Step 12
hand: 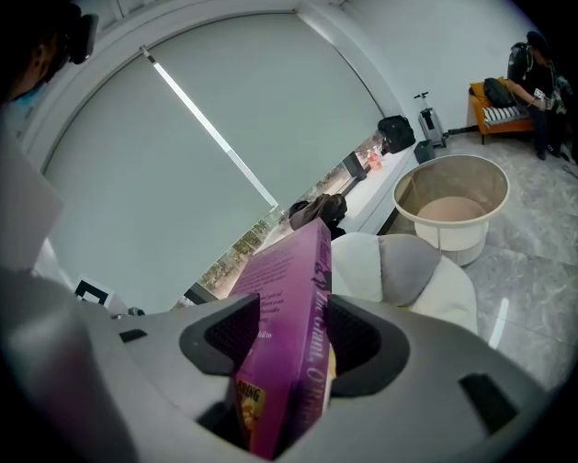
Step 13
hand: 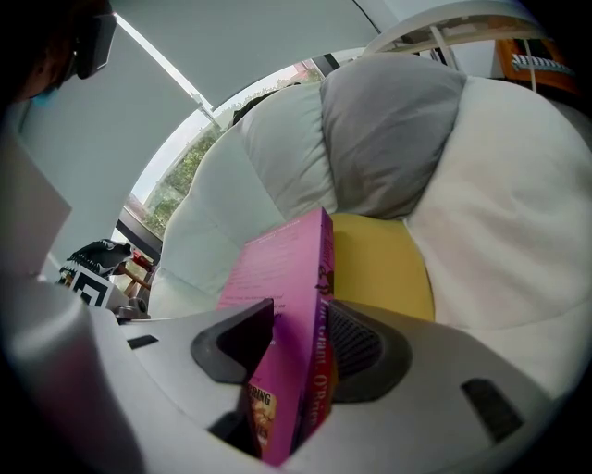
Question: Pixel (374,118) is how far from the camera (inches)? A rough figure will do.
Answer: 5 inches

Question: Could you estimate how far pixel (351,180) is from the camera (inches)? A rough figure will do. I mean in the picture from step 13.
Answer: 8 inches

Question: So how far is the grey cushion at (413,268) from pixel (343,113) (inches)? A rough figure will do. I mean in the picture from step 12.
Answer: 51 inches

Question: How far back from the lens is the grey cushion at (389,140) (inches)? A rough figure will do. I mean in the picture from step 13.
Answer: 5 inches

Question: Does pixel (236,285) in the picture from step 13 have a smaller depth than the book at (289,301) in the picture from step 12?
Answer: no

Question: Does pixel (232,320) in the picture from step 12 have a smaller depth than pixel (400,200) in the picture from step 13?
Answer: yes

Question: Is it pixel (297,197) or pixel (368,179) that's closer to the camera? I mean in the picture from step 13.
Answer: pixel (368,179)

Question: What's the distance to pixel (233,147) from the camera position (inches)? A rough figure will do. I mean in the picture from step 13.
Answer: 12 inches

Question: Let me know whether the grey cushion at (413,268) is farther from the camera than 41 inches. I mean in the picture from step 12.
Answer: no

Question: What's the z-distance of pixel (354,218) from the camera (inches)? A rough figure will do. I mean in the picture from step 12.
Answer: 33 inches

